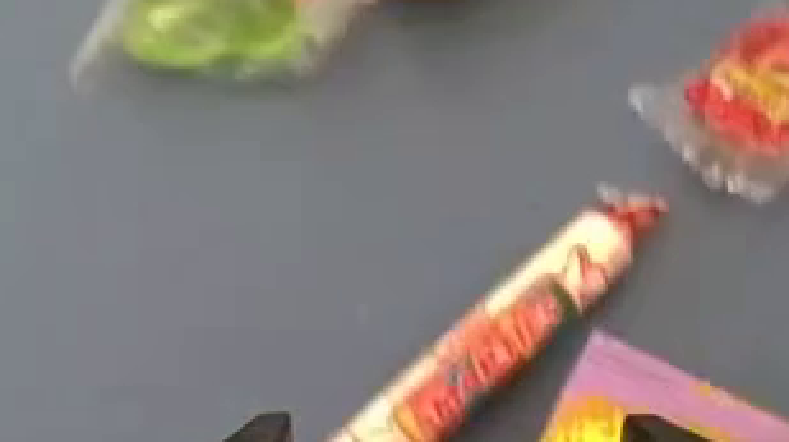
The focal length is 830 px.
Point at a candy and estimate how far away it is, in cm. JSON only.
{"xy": [414, 415], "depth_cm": 13.4}
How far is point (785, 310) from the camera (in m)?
0.14
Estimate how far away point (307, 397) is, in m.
0.15
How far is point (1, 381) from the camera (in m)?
0.16
